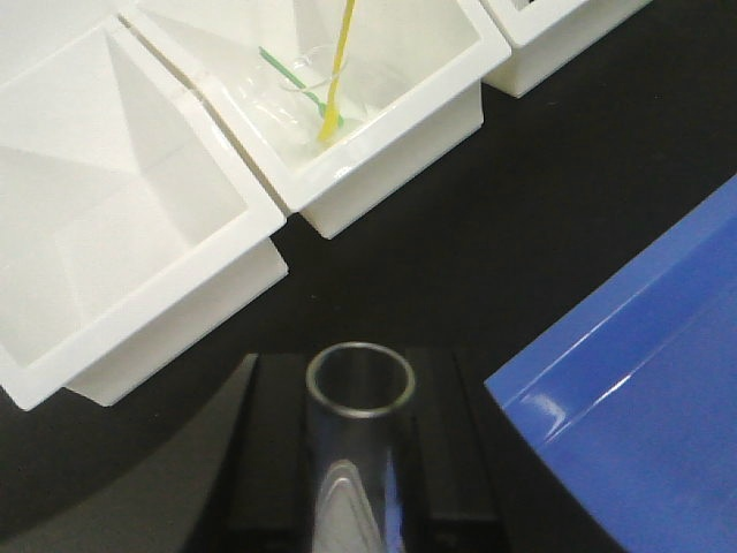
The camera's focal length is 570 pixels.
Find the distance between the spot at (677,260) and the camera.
around 23 centimeters
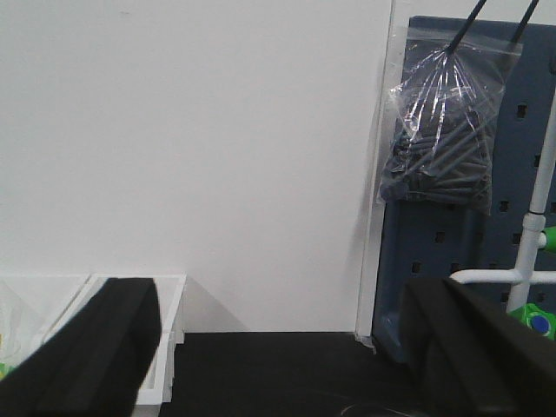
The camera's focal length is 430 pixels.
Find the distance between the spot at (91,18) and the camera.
around 63 centimeters
